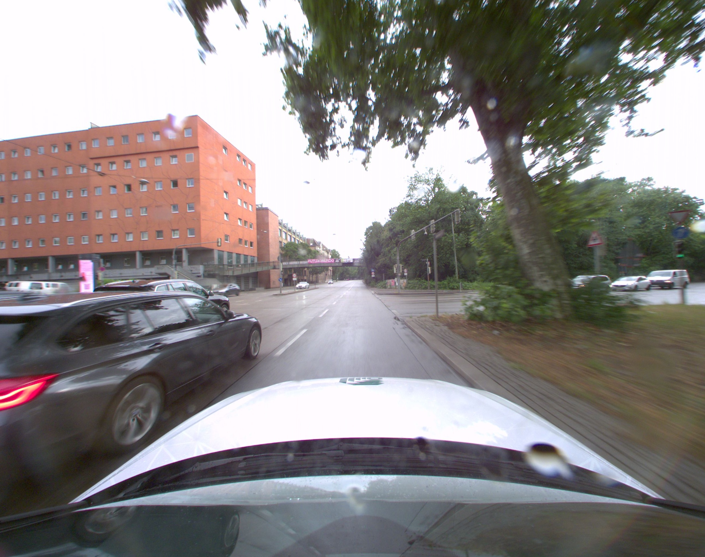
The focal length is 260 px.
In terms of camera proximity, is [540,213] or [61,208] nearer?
[540,213]

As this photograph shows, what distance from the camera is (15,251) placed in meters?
46.0

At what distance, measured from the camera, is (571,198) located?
7.90 metres

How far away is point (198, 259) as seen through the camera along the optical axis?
44.7 m

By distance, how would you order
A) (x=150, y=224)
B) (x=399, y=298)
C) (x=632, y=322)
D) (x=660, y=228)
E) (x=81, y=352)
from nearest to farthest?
(x=81, y=352) → (x=632, y=322) → (x=399, y=298) → (x=150, y=224) → (x=660, y=228)

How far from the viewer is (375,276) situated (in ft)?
157

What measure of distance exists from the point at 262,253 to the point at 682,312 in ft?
212

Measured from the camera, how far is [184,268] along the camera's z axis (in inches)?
1623

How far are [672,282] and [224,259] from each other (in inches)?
2331

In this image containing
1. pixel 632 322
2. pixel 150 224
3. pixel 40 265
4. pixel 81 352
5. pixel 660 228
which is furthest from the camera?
pixel 40 265

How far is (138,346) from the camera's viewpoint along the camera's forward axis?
8.37 ft

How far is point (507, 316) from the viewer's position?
665cm

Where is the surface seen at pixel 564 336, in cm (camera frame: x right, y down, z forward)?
(490, 138, 625)

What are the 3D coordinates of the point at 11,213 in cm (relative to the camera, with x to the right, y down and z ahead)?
(-6058, -1099, 4616)

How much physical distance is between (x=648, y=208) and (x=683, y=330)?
64743mm

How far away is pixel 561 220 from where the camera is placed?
8.41 m

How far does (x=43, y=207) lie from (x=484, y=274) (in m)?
69.5

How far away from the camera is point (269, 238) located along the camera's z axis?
64023mm

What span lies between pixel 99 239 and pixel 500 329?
6008 cm

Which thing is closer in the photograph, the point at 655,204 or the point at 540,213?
the point at 540,213

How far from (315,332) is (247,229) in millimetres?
52987

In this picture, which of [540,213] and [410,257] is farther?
[410,257]

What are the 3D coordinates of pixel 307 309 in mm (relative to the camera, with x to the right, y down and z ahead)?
(-2711, 1728, 14246)
